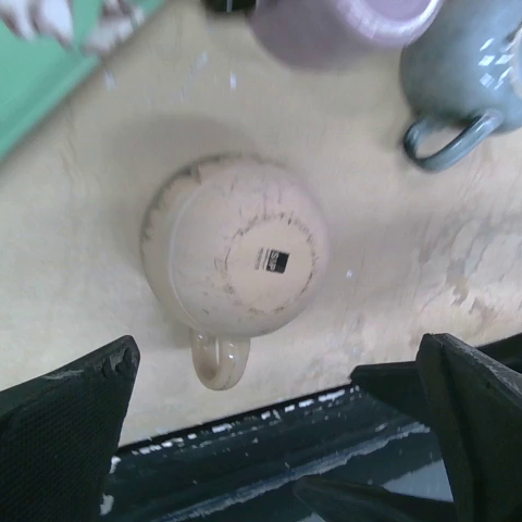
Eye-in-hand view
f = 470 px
The cream mug less wide than 0.2 meters?
(a) Yes
(b) No
Answer:
a
How far is the handle at (220, 356) located from the cream mug at (233, 227)?
(a) 0.133 meters
(b) 0.213 meters
(c) 0.339 meters
(d) 0.084 meters
Answer:
d
Camera-wise, the cream mug or the handle at (220, 356), which is closer?
(a) the handle
(b) the cream mug
Answer:
b
